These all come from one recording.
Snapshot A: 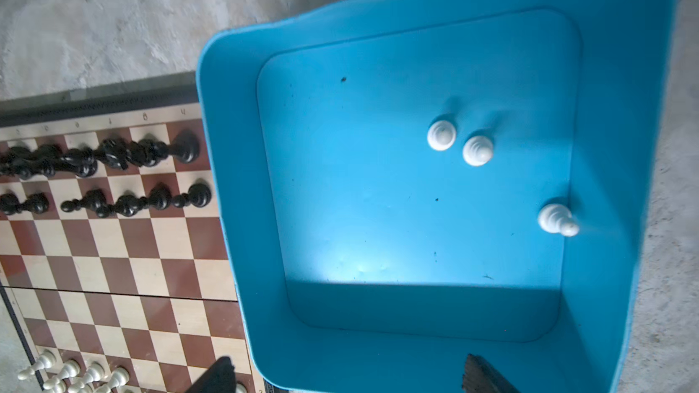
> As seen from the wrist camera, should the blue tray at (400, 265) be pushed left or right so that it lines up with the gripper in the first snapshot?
Left
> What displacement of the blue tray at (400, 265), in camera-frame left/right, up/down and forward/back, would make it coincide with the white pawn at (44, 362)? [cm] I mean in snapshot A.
Left 33.3 centimeters, down 10.4 centimeters, forward 8.4 centimeters
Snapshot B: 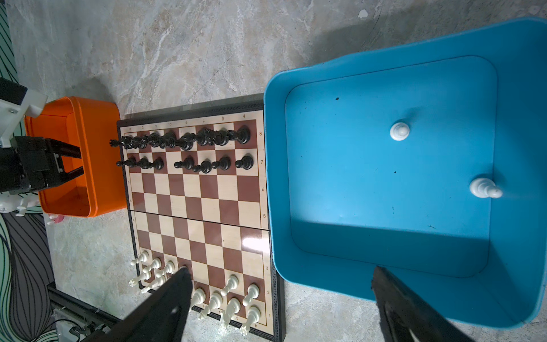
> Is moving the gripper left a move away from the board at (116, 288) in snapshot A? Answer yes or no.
No
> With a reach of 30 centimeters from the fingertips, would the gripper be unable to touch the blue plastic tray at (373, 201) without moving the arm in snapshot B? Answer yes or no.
No
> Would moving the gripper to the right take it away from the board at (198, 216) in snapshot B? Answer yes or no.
Yes
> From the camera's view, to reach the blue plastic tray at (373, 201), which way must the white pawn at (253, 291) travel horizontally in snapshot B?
Right
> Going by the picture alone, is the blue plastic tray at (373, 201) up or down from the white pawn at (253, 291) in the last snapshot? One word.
Up
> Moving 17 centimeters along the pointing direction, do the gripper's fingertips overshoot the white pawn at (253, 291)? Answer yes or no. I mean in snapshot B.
Yes
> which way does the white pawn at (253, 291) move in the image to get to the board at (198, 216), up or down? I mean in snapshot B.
Up
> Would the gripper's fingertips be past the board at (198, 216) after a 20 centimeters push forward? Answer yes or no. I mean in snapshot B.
Yes
